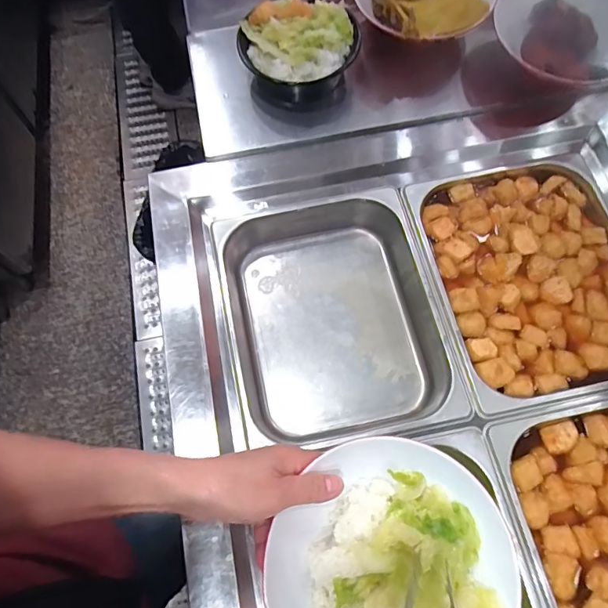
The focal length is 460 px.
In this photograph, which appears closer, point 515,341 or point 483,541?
point 483,541

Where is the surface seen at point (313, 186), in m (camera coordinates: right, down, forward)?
(0.013, -0.162, 0.640)

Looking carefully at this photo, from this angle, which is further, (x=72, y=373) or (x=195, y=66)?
(x=72, y=373)

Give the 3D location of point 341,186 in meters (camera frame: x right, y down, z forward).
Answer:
(0.051, -0.162, 0.637)

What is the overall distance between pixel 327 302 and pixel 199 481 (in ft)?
1.132

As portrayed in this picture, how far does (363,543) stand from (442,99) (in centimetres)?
58.1

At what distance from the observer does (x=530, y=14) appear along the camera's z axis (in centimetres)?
63.1

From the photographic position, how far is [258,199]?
2.058ft

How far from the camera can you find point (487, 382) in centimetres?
55.1

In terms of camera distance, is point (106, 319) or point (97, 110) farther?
point (97, 110)

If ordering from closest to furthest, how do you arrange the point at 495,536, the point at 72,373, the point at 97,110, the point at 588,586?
the point at 495,536, the point at 588,586, the point at 72,373, the point at 97,110

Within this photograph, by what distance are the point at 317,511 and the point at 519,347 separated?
32.3cm

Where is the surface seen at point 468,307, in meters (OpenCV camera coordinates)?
(0.203, 0.004, 0.577)

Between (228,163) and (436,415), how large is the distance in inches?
16.54

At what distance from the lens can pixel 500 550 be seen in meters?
0.384

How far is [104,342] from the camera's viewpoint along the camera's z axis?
1.351 metres

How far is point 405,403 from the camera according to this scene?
59.2 centimetres

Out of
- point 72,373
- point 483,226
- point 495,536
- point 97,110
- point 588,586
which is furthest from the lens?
point 97,110

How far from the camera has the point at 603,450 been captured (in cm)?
52.7

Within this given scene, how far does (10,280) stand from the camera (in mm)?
1325

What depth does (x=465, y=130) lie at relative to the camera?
0.649 meters

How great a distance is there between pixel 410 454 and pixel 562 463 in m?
0.239

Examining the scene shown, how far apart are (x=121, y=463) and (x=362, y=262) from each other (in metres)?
0.425
